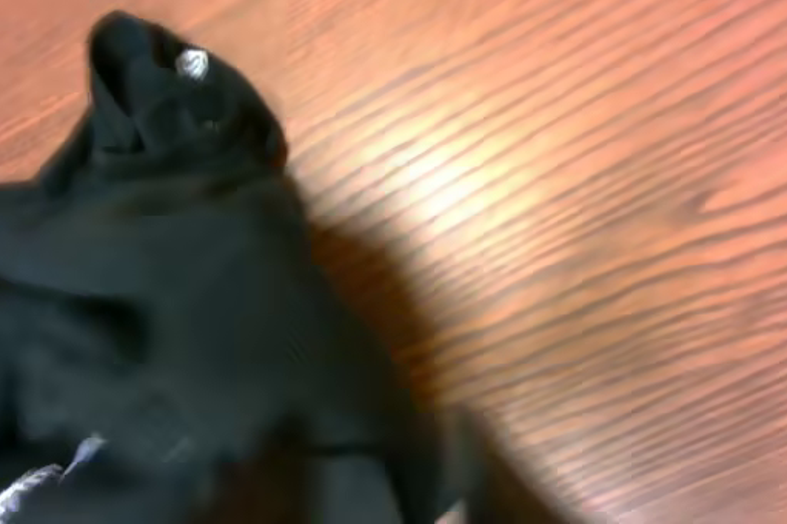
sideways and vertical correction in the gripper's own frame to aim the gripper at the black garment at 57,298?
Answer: Left by 16.7 cm, down by 6.0 cm
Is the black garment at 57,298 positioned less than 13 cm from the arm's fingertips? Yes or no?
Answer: No
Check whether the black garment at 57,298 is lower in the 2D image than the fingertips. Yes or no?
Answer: No
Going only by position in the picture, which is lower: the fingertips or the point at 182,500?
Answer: The point at 182,500
